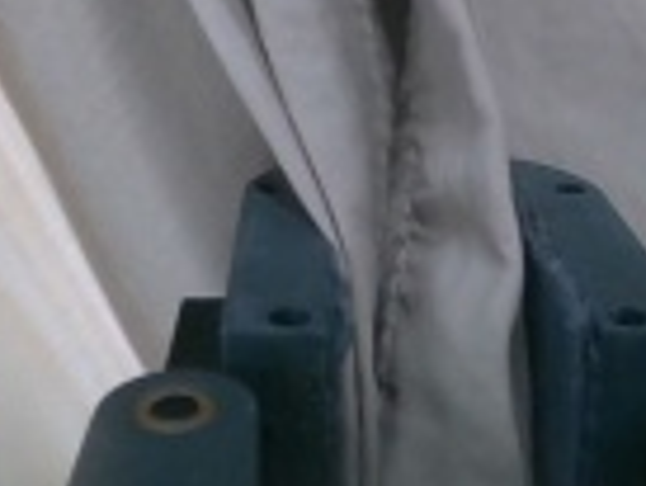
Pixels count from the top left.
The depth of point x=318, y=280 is 0.087m.
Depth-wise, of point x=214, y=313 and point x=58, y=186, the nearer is point x=214, y=313.
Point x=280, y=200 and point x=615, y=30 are 0.074m apart.
